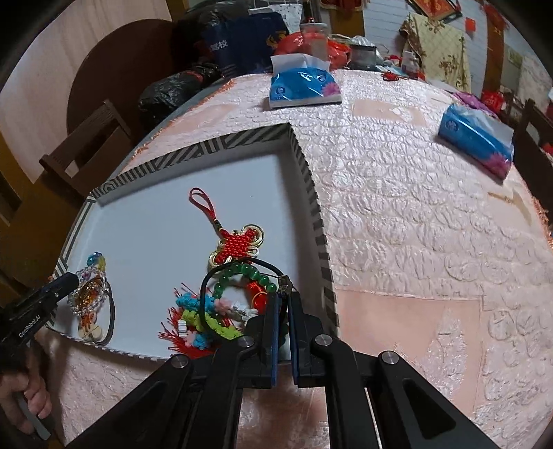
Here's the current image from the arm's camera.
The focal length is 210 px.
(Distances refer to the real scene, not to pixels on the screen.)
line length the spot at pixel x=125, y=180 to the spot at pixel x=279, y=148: 23 cm.
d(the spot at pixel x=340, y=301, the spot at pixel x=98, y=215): 37 cm.
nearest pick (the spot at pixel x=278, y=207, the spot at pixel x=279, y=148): The spot at pixel x=278, y=207.
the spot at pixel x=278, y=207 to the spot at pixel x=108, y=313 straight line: 21 cm.
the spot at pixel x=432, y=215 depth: 16 cm.
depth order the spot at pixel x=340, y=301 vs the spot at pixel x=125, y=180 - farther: The spot at pixel x=125, y=180.
